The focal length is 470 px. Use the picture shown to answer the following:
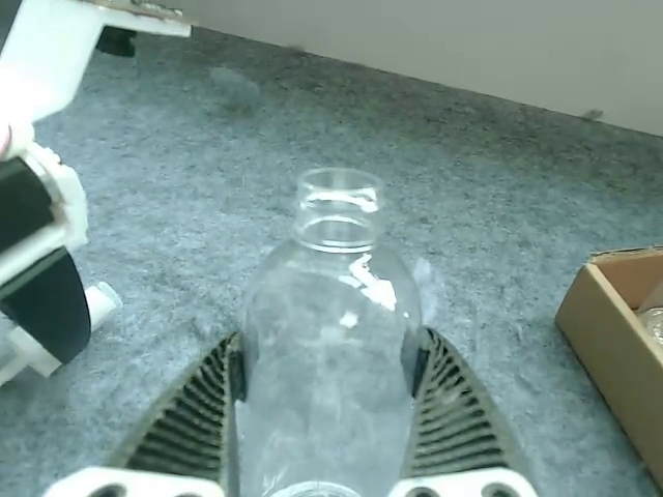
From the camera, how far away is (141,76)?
1.297 ft

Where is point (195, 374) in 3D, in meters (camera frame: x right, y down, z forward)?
(-0.032, 0.027, 0.100)

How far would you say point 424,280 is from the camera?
24.8 centimetres

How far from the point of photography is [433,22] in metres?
0.39

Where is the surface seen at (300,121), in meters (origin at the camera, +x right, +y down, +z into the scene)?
(-0.033, -0.098, 0.357)

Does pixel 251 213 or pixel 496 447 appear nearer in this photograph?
pixel 496 447

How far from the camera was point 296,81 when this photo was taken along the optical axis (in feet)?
1.33

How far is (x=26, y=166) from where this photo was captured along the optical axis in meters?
0.12

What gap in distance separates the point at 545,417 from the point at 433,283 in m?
0.08

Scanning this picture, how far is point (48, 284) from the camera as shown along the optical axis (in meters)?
0.14

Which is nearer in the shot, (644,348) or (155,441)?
(155,441)

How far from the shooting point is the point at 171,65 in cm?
41.1

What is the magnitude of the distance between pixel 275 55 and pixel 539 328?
34.5cm

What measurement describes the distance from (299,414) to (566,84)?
14.31 inches

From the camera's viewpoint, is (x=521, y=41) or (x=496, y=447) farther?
(x=521, y=41)

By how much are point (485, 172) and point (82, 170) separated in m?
0.27

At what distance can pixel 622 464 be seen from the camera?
0.18 metres
